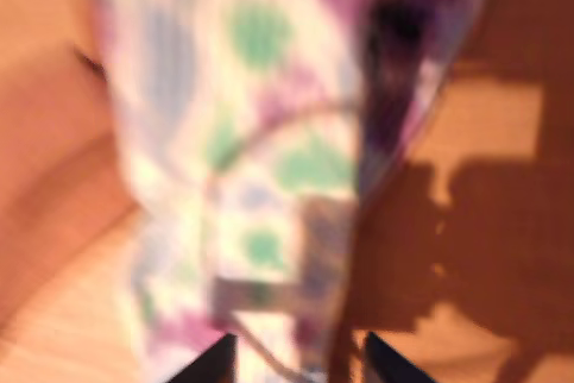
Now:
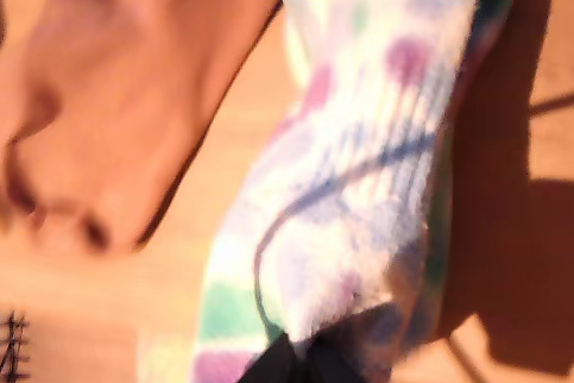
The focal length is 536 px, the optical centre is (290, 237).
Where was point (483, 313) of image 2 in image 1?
out of view
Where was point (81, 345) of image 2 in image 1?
out of view
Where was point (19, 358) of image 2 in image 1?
out of view
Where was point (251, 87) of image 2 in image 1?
[63, 307]
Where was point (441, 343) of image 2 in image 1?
out of view
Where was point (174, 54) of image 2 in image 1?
out of view
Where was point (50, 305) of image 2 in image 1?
out of view
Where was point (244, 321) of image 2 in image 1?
out of view
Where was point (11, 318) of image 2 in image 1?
out of view
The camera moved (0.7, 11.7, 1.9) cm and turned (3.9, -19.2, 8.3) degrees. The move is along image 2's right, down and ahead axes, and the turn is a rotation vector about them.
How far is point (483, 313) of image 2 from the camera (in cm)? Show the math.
Match in image 1: out of view, so can't triangulate
Depth ≈ 19.6 cm
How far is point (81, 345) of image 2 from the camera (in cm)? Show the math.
Match in image 1: out of view, so can't triangulate
Depth ≈ 129.8 cm
